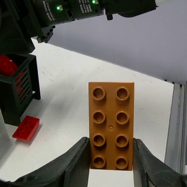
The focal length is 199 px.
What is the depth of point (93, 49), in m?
0.758
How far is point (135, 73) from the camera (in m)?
0.705
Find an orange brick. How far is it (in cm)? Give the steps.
Position in the image: (111, 118)
Edge pixels: (111, 82), (111, 169)
Size in the image = 169 − 82 = 87 px
Physical size ≈ 6.1 cm
Distance from the camera = focal length × physical size / size in the image = 199 × 6.1 / 87 = 14.0 cm
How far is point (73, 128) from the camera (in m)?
0.487
